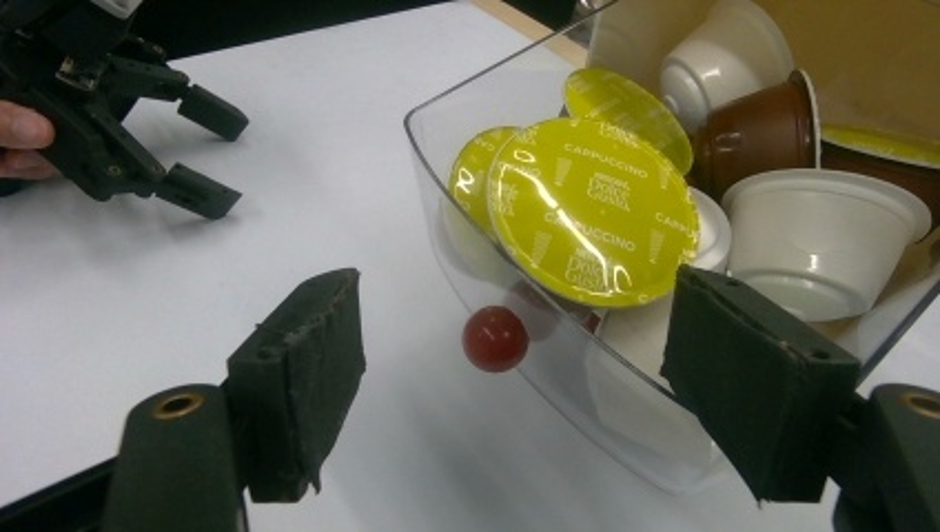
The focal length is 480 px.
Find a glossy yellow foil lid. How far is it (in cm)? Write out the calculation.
Position in the image: (606, 96)
Opposite edges: (566, 79), (690, 145)
Size in the image = √((690 - 566)² + (145 - 79)²) = 140 px
Actual size ≈ 4.9 cm
Depth = focal length · actual size / size in the image = 480 · 4.9 / 140 = 16.8 cm
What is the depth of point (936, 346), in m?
0.293
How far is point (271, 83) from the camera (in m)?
0.404
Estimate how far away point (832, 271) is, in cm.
12.9
